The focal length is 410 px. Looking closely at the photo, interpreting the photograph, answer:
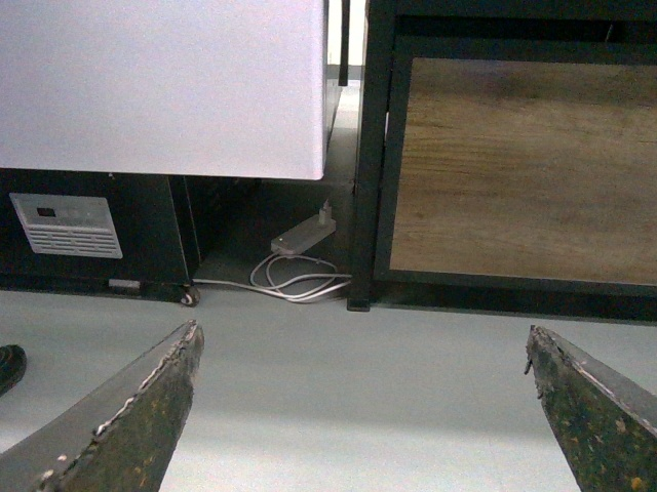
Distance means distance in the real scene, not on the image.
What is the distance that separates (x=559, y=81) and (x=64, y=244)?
1041mm

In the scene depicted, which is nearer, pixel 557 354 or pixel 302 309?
pixel 557 354

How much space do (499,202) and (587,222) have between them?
0.590 ft

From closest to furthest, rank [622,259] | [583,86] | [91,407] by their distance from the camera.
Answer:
[91,407]
[583,86]
[622,259]

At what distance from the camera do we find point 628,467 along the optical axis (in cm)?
7.0

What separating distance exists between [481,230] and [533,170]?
14.3cm

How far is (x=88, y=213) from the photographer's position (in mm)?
889

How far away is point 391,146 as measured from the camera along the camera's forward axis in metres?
0.726

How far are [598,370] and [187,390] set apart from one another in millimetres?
85

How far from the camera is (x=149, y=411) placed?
0.245 ft

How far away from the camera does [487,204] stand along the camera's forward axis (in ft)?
2.604

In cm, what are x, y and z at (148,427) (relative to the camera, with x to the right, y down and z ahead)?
(-3.3, 3.3, 7.5)

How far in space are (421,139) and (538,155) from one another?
21.4 cm

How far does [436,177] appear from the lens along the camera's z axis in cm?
77.4

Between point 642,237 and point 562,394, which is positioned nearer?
point 562,394

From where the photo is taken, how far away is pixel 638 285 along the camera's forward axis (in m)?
0.844

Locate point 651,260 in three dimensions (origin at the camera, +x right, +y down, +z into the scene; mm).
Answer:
(654, 22, 820)

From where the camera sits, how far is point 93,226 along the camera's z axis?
89.3cm

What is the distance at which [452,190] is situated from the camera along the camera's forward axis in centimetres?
78.6

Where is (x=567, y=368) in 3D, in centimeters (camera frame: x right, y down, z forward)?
(4.9, 2.4, 8.3)

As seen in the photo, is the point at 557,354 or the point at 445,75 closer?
the point at 557,354

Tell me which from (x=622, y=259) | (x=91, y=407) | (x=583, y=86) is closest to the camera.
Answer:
(x=91, y=407)

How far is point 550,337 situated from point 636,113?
30.77 inches
